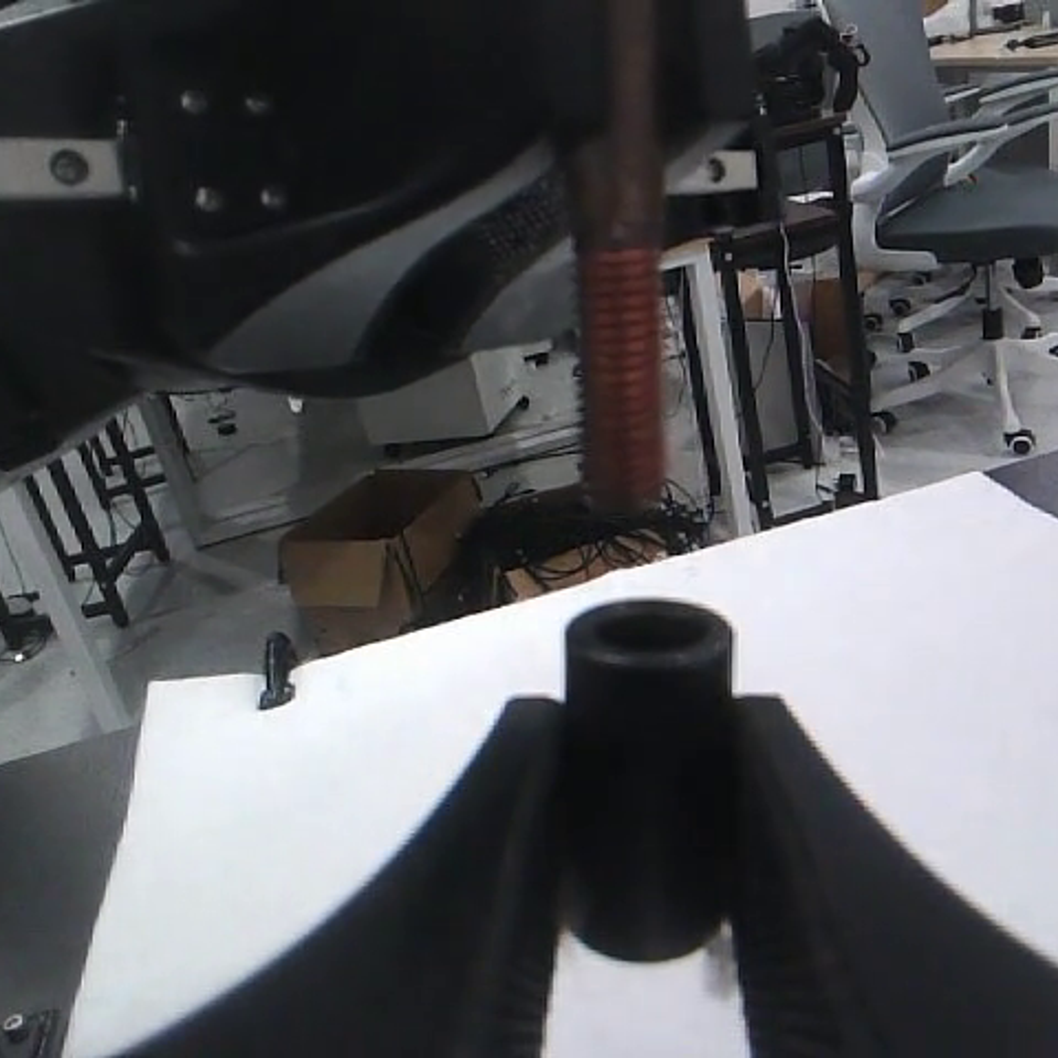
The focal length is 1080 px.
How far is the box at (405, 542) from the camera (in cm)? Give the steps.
Real size ≈ 40.9 cm
Edge pixels: (295, 602), (478, 504)
Size in pixels = sqrt((478 - 295)^2 + (602 - 504)^2) = 208 px
Distance = focal length * real size / size in pixels = 1080 * 40.9 / 208 = 212.4 cm
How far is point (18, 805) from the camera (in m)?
0.635
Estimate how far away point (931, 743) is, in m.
0.537
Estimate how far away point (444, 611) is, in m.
2.050
